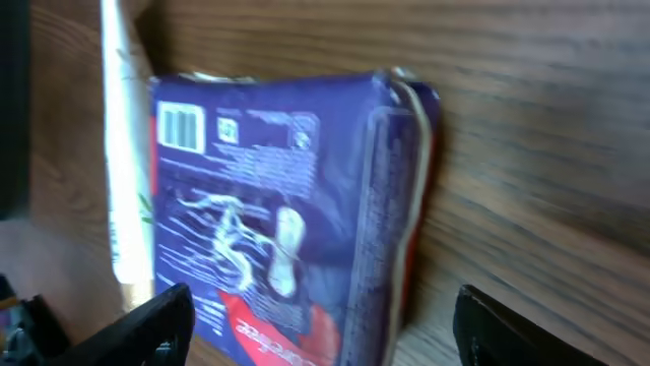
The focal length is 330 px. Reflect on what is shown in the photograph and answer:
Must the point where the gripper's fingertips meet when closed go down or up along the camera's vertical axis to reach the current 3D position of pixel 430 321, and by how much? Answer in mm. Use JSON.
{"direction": "down", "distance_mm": 28}

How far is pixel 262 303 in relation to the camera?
0.408 ft

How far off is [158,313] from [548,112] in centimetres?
13.6

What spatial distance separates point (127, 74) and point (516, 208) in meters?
0.22

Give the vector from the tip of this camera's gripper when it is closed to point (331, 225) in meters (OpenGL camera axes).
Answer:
(0.003, 0.021, -0.007)

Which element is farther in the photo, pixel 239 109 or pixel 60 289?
pixel 60 289

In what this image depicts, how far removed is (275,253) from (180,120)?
0.07 m

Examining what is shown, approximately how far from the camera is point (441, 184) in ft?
0.45

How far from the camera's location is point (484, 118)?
0.415 feet

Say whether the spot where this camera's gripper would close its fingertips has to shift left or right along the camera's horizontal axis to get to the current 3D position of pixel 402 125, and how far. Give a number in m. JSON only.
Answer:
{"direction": "right", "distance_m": 0.024}

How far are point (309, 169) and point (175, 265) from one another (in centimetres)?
9.4

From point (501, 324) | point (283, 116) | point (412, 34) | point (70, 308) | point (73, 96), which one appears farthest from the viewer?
point (70, 308)

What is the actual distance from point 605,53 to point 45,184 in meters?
0.51

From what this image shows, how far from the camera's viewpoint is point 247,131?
0.12 meters

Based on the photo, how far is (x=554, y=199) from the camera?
11.7 cm

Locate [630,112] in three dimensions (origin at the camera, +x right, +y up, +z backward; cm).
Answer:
(9.8, 2.2, -10.4)

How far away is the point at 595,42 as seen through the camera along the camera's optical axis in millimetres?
106

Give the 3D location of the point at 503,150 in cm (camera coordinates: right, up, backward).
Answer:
(6.9, 1.2, -12.4)

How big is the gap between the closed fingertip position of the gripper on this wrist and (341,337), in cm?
2.4

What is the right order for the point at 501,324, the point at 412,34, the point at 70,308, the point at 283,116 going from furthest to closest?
1. the point at 70,308
2. the point at 412,34
3. the point at 283,116
4. the point at 501,324

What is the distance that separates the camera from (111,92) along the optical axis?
20.0 cm

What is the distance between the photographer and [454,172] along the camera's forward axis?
13.5 centimetres

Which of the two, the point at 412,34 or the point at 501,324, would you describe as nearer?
the point at 501,324

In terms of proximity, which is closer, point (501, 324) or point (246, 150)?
point (501, 324)

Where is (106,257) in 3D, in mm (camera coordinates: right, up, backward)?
(-212, -75, -320)

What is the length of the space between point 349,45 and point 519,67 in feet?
0.24

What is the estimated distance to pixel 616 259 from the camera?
0.11 meters
